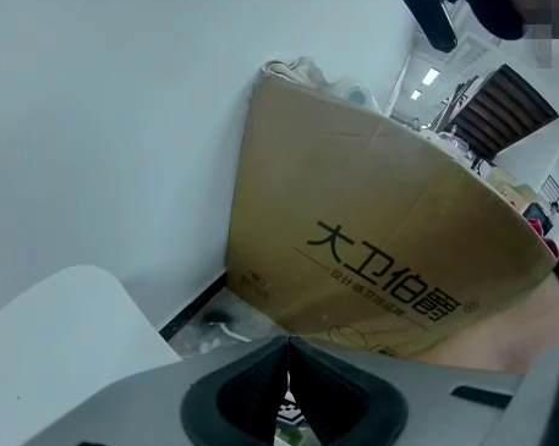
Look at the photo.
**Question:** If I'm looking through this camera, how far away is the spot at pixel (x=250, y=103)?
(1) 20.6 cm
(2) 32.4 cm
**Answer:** (2)

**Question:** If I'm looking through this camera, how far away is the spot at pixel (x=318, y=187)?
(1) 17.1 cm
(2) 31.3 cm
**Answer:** (2)

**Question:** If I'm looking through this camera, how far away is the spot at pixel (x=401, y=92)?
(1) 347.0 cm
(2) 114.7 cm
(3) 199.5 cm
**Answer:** (1)

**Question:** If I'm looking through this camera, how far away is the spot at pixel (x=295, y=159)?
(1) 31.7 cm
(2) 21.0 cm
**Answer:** (1)

